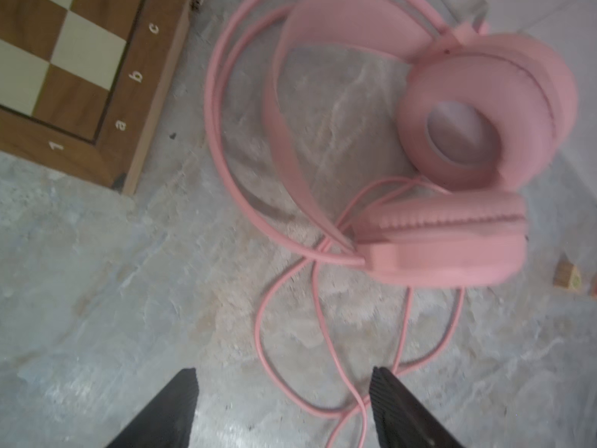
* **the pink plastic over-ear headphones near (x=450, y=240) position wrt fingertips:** 88 millimetres to the right, then 25 millimetres up, then 55 millimetres forward
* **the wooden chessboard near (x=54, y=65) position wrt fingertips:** 108 millimetres to the left, then 100 millimetres up, then 83 millimetres forward
